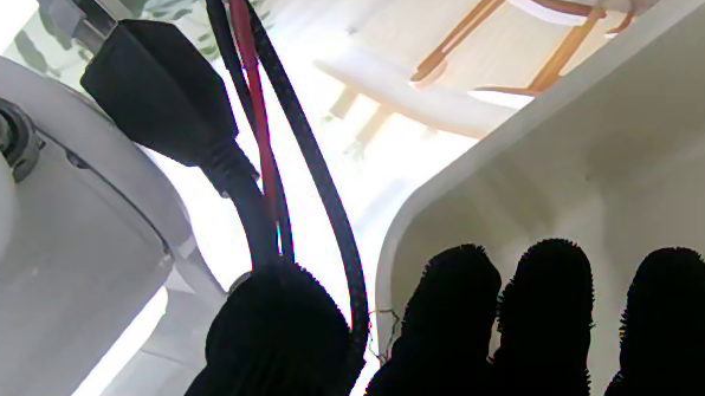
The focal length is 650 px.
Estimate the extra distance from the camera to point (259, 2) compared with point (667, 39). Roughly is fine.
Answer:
Around 34 inches.
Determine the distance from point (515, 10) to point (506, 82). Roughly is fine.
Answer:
Around 4 inches.
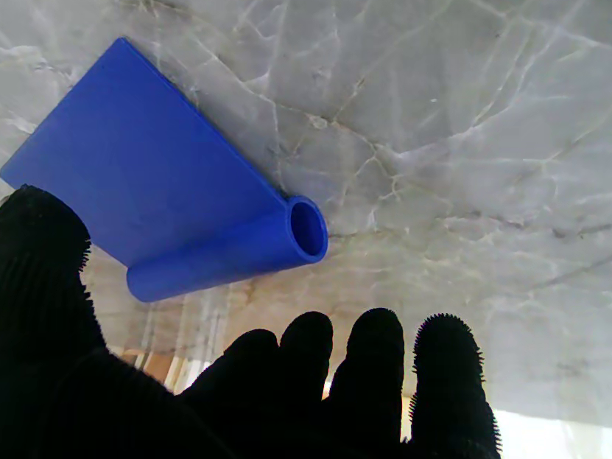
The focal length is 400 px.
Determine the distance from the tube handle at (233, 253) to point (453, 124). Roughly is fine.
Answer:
Around 4 inches.
